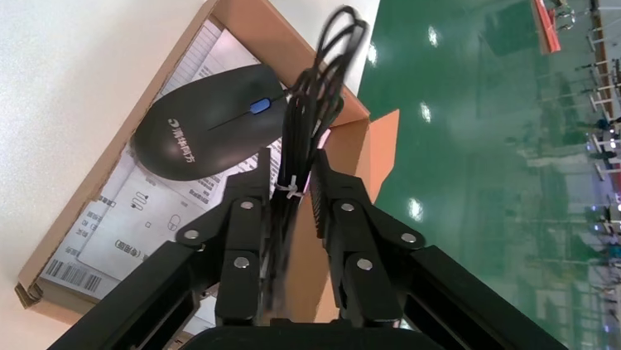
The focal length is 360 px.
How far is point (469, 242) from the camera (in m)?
2.100
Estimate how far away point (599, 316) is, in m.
3.236
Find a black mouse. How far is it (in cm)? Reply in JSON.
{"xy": [204, 122], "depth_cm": 22.1}
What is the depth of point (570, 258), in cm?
306.2
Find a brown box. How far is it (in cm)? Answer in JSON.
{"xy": [250, 14], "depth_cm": 27.1}
